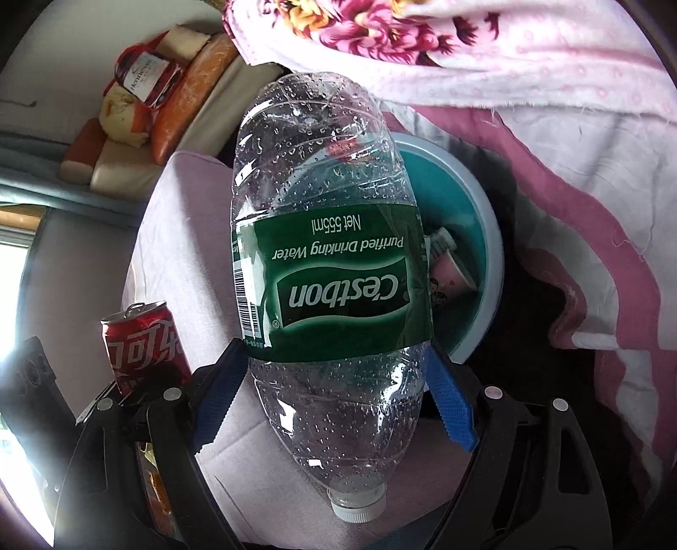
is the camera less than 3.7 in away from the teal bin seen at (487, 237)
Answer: No
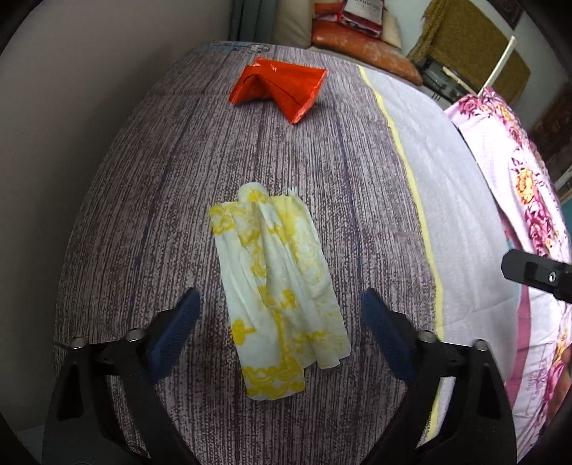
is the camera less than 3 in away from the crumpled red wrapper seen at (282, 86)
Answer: No
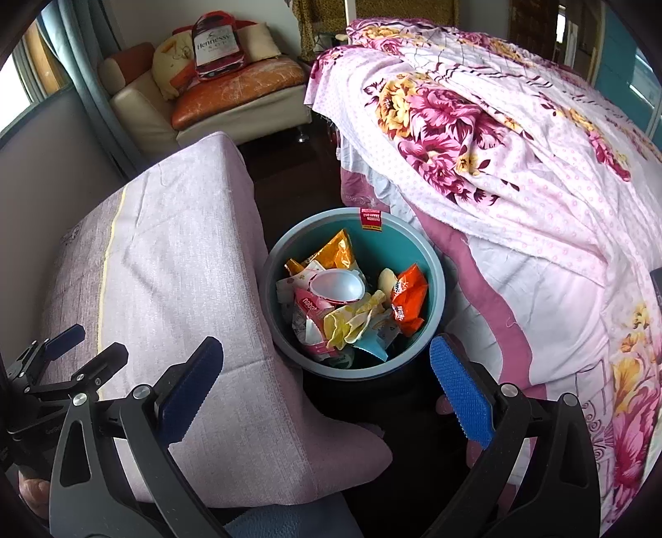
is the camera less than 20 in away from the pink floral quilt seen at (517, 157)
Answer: Yes
